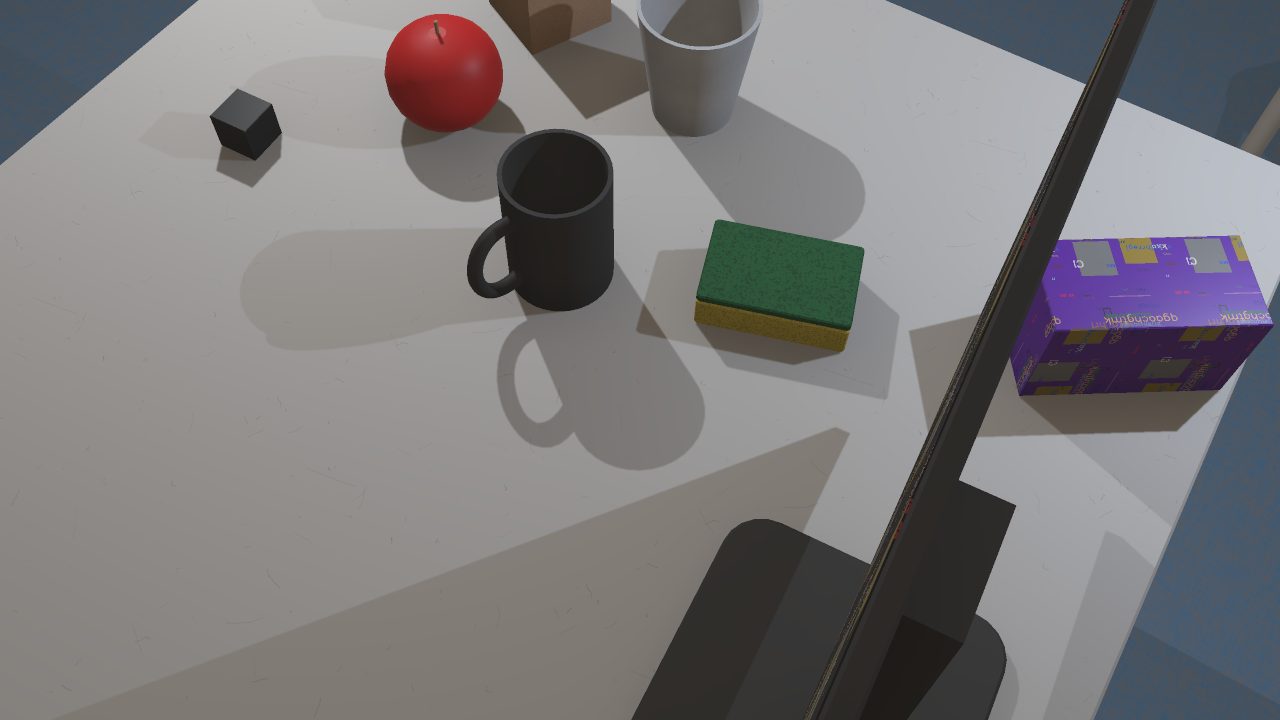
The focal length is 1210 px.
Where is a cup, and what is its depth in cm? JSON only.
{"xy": [693, 73], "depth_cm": 80.6}
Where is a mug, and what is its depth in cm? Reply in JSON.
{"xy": [551, 244], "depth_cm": 72.9}
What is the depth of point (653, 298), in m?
0.797
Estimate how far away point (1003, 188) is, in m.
0.852
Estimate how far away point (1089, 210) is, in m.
0.843
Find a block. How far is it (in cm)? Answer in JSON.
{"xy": [246, 124], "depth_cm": 83.2}
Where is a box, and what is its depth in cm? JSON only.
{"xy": [1140, 317], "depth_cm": 70.4}
